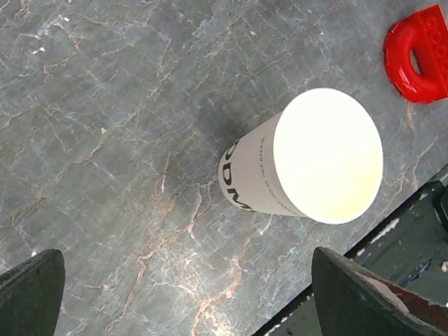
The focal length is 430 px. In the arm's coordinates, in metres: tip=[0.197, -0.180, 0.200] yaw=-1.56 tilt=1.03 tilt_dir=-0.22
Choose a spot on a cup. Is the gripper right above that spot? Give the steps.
Cup: at (300, 168)
Going straight down, the gripper lands at: (97, 253)
Error right in the picture: about 0.109 m
Error up in the picture: about 0.053 m
Picture right, in the arm's axes = (cos(yaw), sin(yaw)) = (cos(-1.56), sin(-1.56)) = (0.011, -1.000)
Picture up, in the arm's axes = (-sin(yaw), cos(yaw)) = (1.000, 0.011)
Move = error right * picture right + error up * picture up = 0.109 * (0.011, -1.000) + 0.053 * (1.000, 0.011) = (0.054, -0.108) m
Goal = tip + move = (0.197, -0.180) + (0.054, -0.108) = (0.251, -0.288) m
Length of the move = sqrt(0.054^2 + (-0.108)^2) = 0.121 m
Lined up (within 0.02 m)? 0.121 >= 0.02, so no
